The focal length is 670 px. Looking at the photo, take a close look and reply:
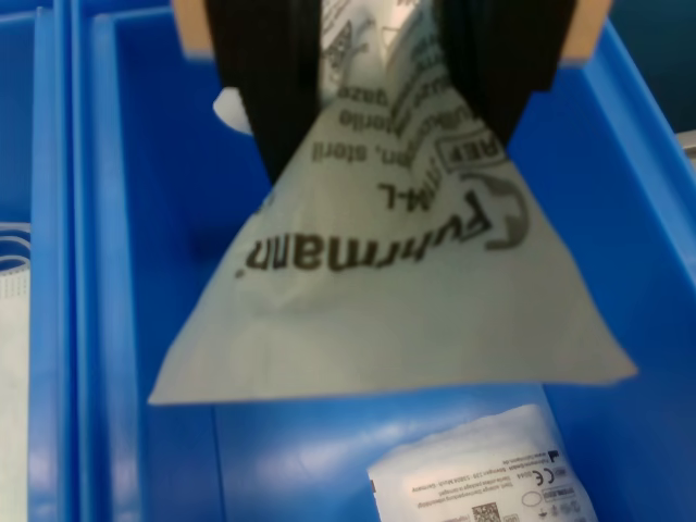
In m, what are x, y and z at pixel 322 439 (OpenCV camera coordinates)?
(-0.010, 0.066, 0.244)

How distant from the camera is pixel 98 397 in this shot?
144 mm

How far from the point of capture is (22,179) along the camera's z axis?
0.863 ft

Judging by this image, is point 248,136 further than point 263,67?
Yes

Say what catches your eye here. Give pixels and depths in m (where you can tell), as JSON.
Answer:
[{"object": "cotton packet", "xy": [393, 294]}, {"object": "open blue bin", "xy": [641, 196], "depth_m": 0.170}]

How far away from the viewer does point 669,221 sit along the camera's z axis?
0.538 ft

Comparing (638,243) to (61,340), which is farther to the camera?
(638,243)

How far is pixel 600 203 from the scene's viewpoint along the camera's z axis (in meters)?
0.191

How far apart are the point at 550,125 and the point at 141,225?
0.128 meters

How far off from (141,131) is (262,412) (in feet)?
0.358

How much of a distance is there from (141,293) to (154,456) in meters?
0.040

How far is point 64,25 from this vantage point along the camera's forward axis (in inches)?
7.83

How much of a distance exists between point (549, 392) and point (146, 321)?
0.153 m

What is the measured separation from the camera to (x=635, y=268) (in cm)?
17.9

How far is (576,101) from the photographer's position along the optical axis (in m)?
0.196

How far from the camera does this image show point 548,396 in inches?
9.86

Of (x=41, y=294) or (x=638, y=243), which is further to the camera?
(x=638, y=243)

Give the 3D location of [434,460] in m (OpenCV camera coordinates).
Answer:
(0.027, 0.065, 0.218)
